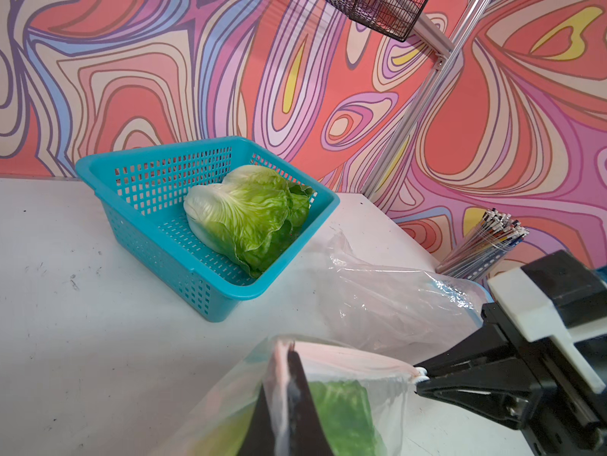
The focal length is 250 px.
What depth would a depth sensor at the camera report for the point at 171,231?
About 15.7 in.
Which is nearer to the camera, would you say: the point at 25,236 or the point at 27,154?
The point at 25,236.
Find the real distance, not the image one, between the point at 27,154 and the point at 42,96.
About 3.6 in.
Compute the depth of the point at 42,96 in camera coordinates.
About 13.2 in.
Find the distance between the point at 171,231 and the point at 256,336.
About 8.3 in.
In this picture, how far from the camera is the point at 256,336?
About 12.9 in.
